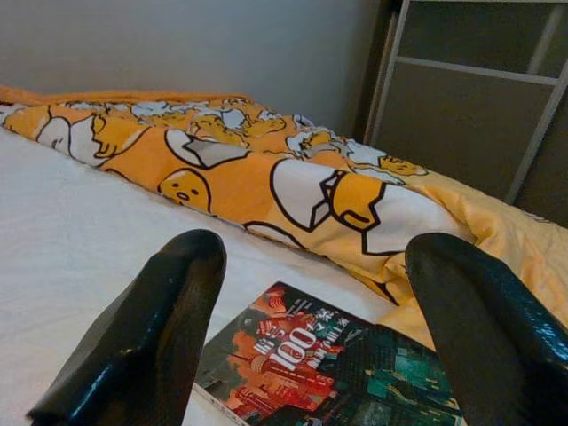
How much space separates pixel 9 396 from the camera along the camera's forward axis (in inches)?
10.44

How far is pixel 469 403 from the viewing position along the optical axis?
7.5 centimetres

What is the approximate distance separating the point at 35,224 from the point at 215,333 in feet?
1.007

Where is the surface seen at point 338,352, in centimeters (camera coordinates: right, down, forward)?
(4.5, 12.4, 31.0)

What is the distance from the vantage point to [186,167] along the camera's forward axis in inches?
21.60

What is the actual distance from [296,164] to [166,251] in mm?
404

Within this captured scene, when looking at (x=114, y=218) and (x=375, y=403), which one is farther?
(x=114, y=218)

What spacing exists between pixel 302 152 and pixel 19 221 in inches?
21.87

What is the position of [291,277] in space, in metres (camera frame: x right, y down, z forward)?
(0.005, 0.079, 0.424)

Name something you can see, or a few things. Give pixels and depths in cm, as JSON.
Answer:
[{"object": "book", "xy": [328, 364], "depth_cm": 30.0}]

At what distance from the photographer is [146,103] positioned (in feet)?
3.317

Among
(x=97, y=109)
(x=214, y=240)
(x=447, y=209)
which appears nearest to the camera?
(x=214, y=240)

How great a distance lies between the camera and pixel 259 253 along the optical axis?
1.512ft

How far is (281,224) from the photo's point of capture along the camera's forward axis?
0.463 meters

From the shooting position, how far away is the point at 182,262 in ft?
0.253

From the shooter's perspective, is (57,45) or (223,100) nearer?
(57,45)

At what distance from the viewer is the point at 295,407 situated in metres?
0.266

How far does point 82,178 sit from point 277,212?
0.358m
